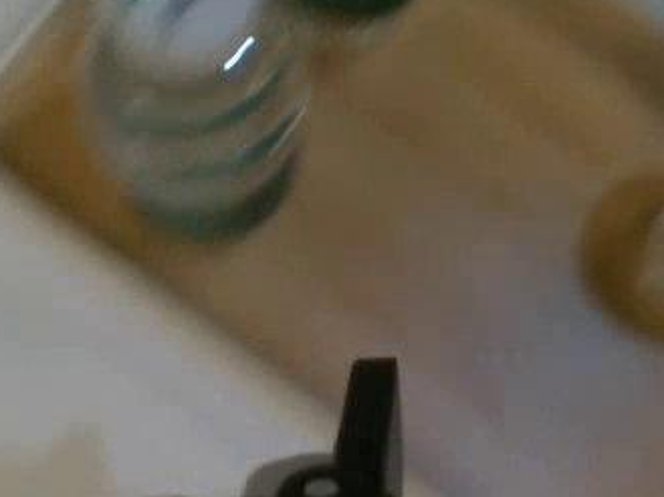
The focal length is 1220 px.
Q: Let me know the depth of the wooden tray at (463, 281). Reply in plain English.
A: 429 millimetres.
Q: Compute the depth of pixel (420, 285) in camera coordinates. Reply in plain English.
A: It's 428 millimetres away.
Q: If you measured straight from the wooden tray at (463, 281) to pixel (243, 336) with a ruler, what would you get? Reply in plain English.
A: About 78 millimetres, straight-line.
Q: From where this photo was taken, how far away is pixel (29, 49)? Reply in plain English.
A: It's 431 millimetres away.
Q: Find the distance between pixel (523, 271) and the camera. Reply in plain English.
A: Estimated at 431 millimetres.
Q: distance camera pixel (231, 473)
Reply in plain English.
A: Around 412 millimetres.
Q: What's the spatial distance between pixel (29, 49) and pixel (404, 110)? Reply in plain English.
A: Just about 132 millimetres.
